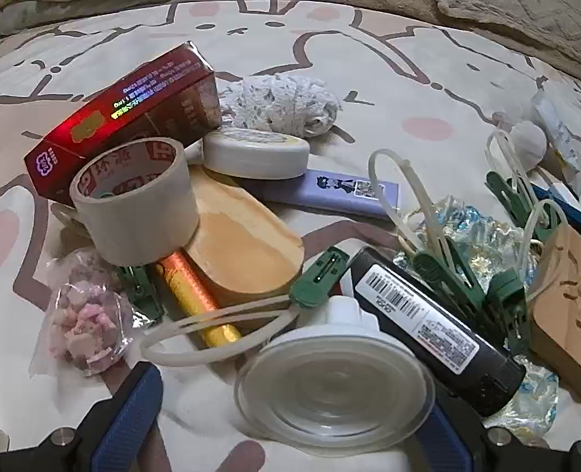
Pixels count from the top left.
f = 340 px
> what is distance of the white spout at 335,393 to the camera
About 90 millimeters
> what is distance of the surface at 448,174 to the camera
About 189 millimeters
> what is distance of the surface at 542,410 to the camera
About 95 millimeters
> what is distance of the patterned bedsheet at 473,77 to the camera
About 328 millimeters
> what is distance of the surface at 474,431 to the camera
About 69 millimeters
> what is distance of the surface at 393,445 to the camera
About 96 millimeters
